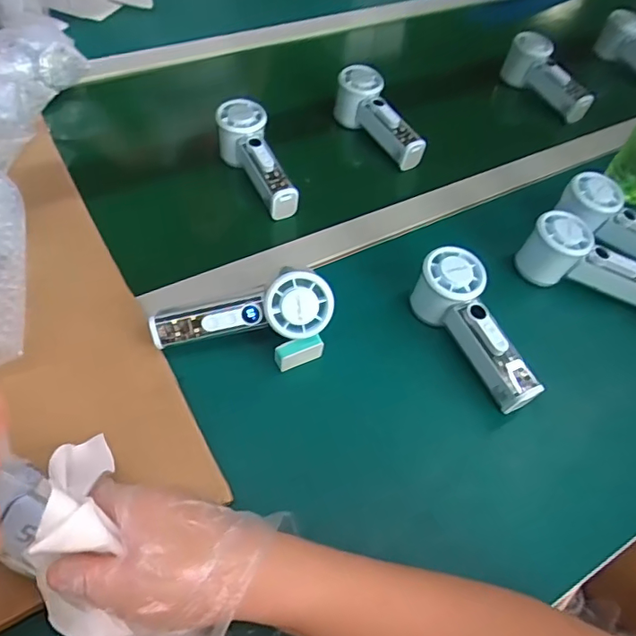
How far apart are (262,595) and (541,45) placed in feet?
2.580

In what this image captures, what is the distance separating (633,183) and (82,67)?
70.1 centimetres

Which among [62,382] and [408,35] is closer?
[62,382]

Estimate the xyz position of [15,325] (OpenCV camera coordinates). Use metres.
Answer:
(-0.235, 0.006, 0.401)

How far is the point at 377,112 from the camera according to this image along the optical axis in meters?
0.639

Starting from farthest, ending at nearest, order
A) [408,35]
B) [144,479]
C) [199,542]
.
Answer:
[408,35] → [144,479] → [199,542]

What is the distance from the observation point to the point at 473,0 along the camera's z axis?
95.7cm

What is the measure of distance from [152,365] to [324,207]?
40.3 centimetres

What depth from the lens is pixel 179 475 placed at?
0.386 meters

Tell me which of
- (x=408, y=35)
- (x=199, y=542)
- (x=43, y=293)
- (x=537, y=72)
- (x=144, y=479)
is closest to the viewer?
(x=199, y=542)

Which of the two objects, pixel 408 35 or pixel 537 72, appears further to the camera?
pixel 408 35

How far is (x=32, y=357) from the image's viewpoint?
42.4cm

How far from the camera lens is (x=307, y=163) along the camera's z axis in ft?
2.458

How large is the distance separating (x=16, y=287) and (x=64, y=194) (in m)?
0.181

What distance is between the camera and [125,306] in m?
0.473

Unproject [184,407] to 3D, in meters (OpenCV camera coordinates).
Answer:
(-0.108, 0.072, 0.419)

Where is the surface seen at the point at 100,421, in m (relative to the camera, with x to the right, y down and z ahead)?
(-0.169, 0.080, 0.402)

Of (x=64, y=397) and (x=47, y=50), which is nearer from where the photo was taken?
(x=64, y=397)

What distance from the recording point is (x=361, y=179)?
0.699m

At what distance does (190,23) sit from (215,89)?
39.4cm

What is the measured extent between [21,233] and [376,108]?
16.70 inches

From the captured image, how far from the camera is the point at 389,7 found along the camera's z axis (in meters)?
0.973

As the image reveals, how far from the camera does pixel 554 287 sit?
54.3cm
